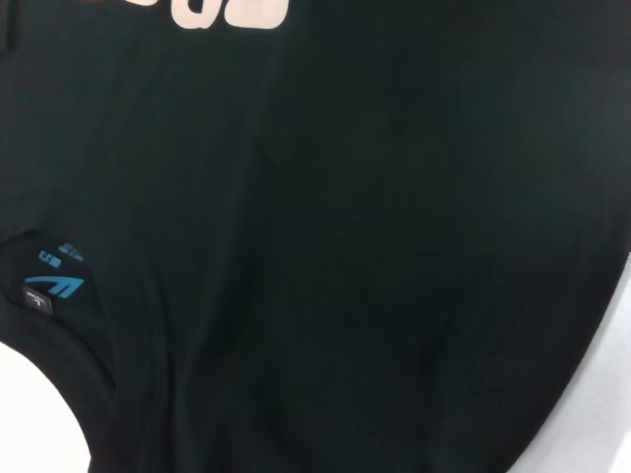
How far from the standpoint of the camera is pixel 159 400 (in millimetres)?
266

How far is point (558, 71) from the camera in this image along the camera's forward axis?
209 mm

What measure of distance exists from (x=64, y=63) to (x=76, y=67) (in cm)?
1.0

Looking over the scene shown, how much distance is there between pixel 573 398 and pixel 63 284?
9.24 inches

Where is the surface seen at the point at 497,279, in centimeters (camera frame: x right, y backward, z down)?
(6.2, -21.0, 1.4)

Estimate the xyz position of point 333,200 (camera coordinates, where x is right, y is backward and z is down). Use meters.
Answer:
(0.005, -0.243, -0.015)

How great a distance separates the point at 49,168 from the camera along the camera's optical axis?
1.056 ft

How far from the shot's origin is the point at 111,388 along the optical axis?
0.906ft

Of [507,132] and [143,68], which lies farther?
[143,68]

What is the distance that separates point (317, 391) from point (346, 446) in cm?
2.3

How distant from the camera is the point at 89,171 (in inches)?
12.11

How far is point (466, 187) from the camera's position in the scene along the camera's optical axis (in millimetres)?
218

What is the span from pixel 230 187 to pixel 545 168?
5.21 inches

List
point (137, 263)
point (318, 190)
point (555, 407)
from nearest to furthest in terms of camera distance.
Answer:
point (555, 407), point (318, 190), point (137, 263)

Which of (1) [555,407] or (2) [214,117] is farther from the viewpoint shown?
(2) [214,117]

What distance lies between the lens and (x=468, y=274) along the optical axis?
21.5cm

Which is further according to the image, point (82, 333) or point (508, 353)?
point (82, 333)

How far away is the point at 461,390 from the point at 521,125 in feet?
0.315

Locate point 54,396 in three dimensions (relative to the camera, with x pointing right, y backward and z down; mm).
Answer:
(-130, -294, 77)

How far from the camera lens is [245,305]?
255mm

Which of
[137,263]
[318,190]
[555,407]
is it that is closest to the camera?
[555,407]

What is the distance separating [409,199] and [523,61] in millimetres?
63

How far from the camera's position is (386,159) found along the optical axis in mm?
234
